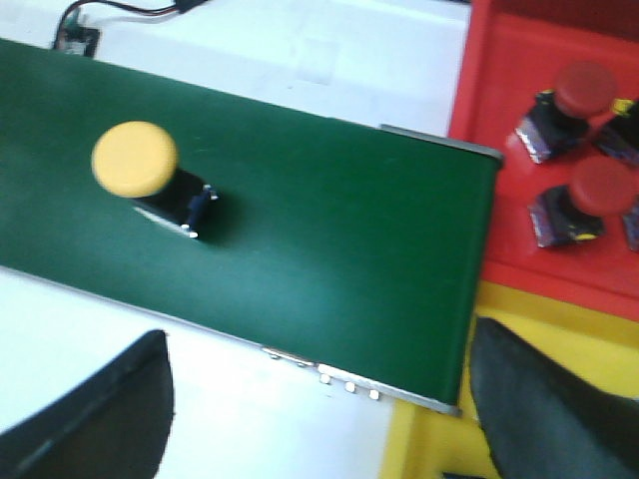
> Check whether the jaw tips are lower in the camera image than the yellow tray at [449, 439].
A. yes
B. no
B. no
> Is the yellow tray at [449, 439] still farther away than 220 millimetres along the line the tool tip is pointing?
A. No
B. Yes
A. No
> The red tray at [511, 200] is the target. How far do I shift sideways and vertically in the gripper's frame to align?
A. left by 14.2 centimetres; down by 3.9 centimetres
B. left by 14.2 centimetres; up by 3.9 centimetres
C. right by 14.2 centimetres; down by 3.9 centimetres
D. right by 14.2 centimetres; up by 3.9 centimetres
C. right by 14.2 centimetres; down by 3.9 centimetres
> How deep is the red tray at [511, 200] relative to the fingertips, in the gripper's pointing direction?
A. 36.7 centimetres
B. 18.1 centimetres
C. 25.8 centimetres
C. 25.8 centimetres
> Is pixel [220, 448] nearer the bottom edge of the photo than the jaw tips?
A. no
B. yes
B. yes
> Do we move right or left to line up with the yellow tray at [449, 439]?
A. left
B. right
B. right
